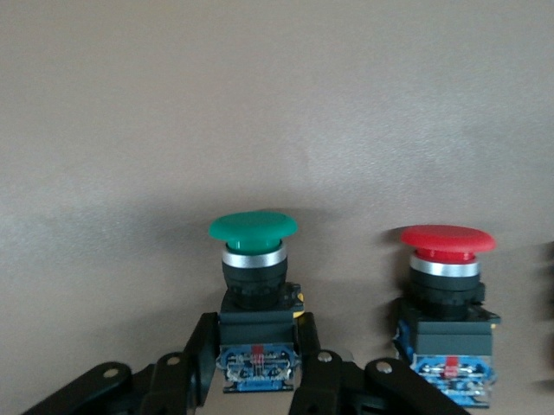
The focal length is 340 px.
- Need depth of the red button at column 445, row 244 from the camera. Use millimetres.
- The depth is 144 millimetres.
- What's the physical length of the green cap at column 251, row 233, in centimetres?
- Somewhere around 3.8 centimetres.
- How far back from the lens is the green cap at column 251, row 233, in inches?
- Somewhere near 5.6 inches.
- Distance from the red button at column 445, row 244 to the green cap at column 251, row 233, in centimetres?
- Just about 8.4 centimetres.
